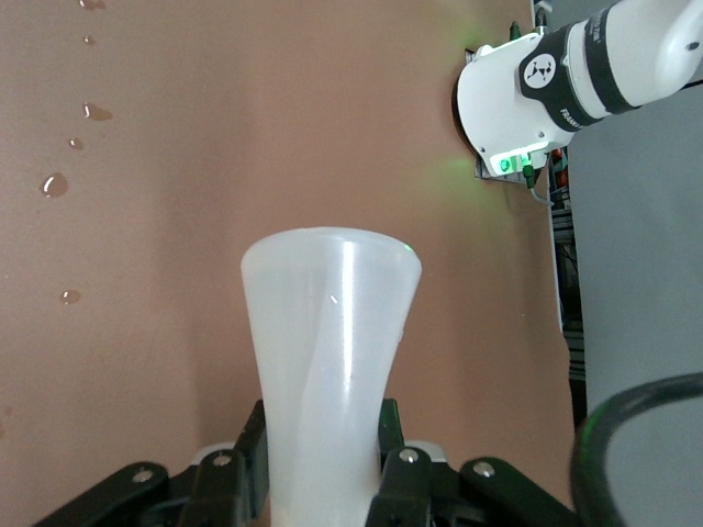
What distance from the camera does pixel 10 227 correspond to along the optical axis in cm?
27.4

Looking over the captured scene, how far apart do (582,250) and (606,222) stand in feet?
0.343

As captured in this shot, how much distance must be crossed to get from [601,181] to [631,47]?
89.5 cm

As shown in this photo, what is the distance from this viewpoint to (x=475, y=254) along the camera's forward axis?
1.906 ft

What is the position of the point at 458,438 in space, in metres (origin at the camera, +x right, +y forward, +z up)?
(0.132, 0.534, -0.219)

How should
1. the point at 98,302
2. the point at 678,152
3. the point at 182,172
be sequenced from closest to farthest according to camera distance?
the point at 98,302
the point at 182,172
the point at 678,152

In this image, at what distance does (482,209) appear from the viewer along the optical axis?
0.599 m

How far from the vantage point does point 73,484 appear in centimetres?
28.6

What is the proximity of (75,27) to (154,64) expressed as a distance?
0.176 feet

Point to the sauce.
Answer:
(328, 352)

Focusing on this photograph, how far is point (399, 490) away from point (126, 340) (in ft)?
0.916

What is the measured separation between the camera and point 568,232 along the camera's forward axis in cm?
129.4

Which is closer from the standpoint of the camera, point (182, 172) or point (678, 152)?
point (182, 172)

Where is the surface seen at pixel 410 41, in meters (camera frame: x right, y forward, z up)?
(0.070, 0.527, 0.280)

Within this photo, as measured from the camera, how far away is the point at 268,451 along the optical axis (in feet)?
0.491

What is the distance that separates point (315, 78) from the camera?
0.434m

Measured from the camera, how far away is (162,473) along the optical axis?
0.355 ft

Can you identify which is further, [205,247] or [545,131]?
[545,131]
